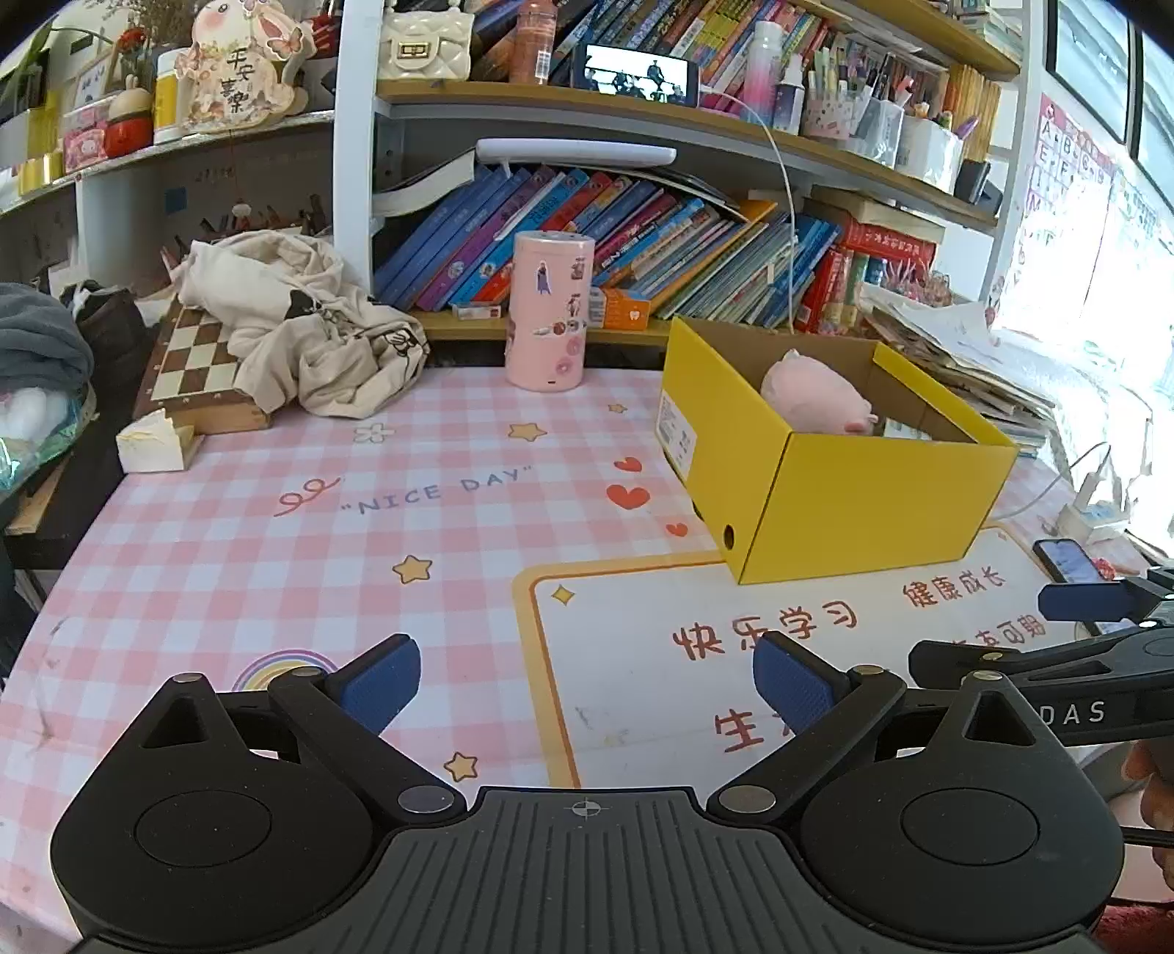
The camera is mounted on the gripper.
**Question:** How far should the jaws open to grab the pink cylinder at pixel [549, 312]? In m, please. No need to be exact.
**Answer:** Close to 0.08 meters.

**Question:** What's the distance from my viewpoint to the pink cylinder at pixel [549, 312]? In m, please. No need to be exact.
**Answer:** I'd say 0.52 meters.

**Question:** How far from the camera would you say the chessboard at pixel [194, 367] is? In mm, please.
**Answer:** Approximately 420 millimeters.

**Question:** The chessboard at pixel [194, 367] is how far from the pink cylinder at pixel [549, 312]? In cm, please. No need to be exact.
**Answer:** About 36 centimeters apart.

